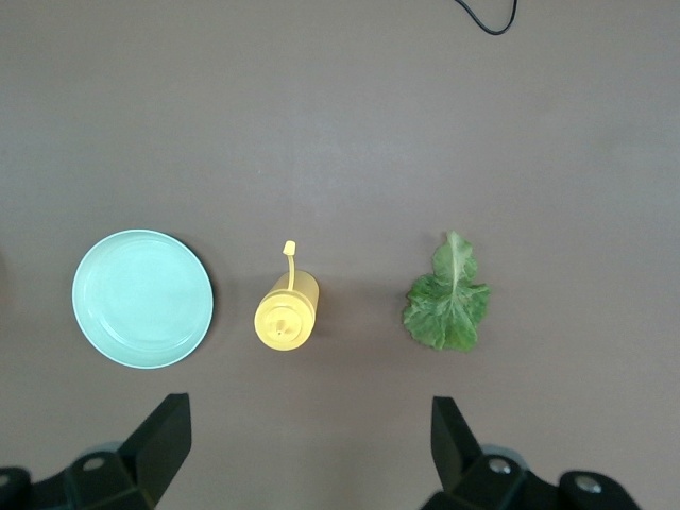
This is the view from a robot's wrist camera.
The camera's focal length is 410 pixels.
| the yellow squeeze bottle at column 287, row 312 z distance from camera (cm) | 43 |
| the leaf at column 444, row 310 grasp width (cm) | 11 |
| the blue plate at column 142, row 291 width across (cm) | 20 |
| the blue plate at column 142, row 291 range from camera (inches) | 23 |
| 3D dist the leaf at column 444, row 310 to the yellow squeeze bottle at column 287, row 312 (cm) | 25 |
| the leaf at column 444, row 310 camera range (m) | 0.58 |
